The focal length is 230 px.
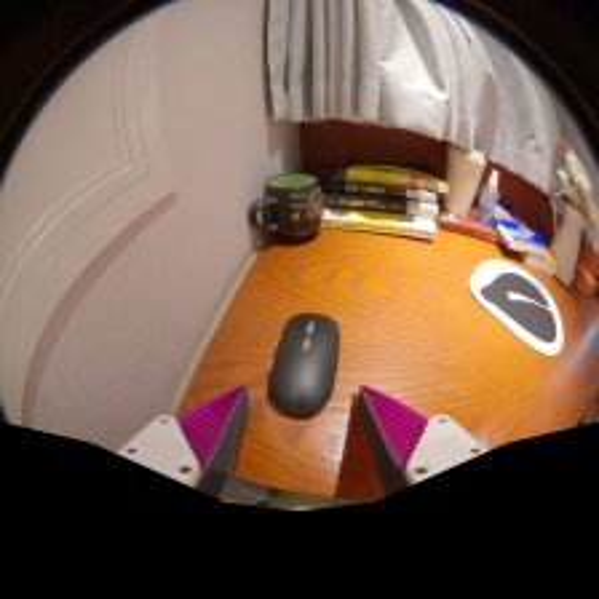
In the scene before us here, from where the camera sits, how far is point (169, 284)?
18.3 cm

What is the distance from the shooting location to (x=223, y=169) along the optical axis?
0.23 metres

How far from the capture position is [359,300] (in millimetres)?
280

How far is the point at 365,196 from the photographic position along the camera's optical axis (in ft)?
1.25

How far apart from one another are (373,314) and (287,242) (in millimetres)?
193

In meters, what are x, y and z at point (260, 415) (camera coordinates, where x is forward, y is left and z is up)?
(0.191, 0.035, -0.106)

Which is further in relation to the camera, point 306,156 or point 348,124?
point 306,156

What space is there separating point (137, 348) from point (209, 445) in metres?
0.11

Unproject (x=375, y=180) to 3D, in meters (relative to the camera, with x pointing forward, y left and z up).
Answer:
(0.382, -0.141, 0.221)

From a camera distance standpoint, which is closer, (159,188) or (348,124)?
(159,188)

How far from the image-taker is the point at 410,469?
0.06 meters

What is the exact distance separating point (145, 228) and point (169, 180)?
0.04m

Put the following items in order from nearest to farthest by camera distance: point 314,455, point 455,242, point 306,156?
point 314,455 < point 455,242 < point 306,156

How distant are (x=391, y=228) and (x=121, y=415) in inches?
17.29

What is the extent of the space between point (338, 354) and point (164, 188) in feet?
0.69

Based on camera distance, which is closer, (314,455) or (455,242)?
(314,455)

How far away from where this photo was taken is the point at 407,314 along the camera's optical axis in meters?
0.26

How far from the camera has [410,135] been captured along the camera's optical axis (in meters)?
0.40

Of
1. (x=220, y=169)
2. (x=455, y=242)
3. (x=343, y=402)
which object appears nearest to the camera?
(x=343, y=402)

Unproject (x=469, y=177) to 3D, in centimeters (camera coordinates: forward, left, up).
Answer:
(32.4, -34.0, 24.3)

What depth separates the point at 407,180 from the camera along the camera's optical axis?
363 millimetres

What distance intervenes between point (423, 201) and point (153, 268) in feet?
1.40

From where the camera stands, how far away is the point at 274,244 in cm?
37.7
